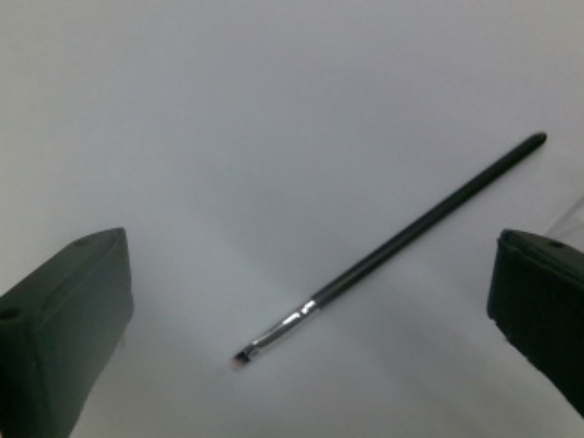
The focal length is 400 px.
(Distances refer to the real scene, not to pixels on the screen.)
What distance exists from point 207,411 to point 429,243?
0.335 feet

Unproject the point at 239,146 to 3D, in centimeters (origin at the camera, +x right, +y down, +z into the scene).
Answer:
(-2.3, -3.1, 17.2)

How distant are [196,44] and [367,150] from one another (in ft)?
0.327

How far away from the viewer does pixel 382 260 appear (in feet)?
0.494

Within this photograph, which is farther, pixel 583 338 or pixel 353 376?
pixel 353 376

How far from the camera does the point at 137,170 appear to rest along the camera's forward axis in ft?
0.561

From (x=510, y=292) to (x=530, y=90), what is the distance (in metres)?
0.121

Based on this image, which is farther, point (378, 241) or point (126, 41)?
point (126, 41)

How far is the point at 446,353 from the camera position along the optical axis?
14.1 cm

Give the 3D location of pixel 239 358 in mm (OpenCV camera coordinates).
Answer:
(-19, 51, 143)

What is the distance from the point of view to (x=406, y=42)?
0.184 m

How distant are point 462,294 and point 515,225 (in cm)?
3.5

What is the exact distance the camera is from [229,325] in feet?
0.484

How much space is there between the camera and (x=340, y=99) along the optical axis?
17.6 centimetres

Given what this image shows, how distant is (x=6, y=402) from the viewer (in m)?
0.052

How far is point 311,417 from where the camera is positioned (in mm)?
136

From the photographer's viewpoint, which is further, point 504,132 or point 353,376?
point 504,132
